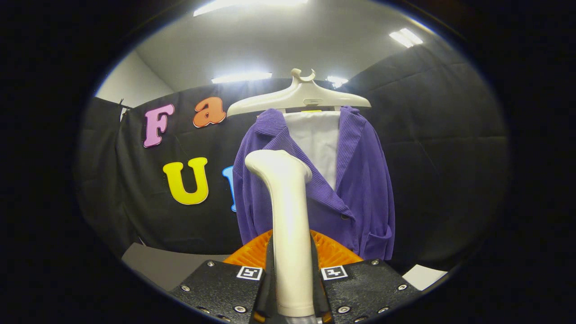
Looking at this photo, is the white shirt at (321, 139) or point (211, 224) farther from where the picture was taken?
Farther: point (211, 224)
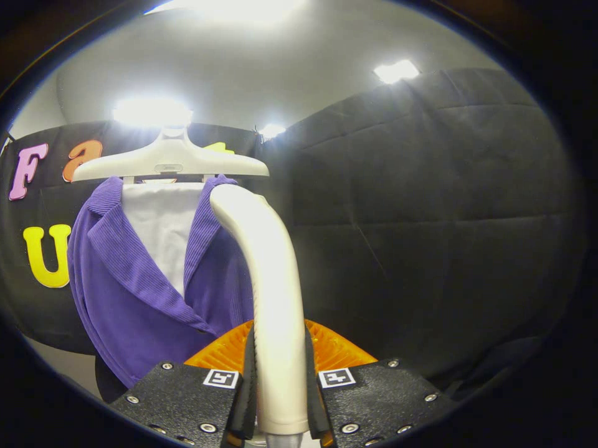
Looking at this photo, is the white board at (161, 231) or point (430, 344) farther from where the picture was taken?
Farther: point (430, 344)
